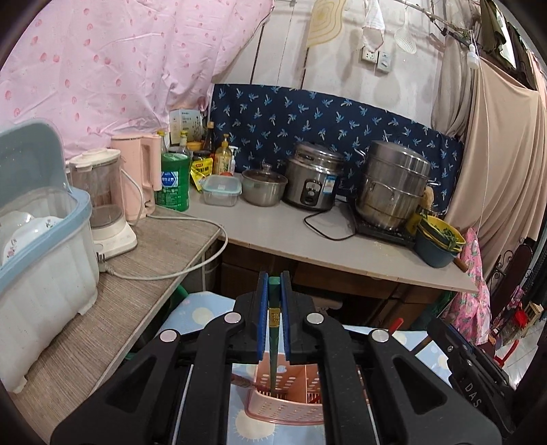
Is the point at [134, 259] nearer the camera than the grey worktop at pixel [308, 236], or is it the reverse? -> the point at [134, 259]
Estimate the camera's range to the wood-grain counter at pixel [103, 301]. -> ~27.2 cm
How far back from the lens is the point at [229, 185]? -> ~79.4 cm
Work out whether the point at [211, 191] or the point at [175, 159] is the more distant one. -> the point at [211, 191]
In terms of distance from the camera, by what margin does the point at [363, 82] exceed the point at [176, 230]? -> ~37.1 cm
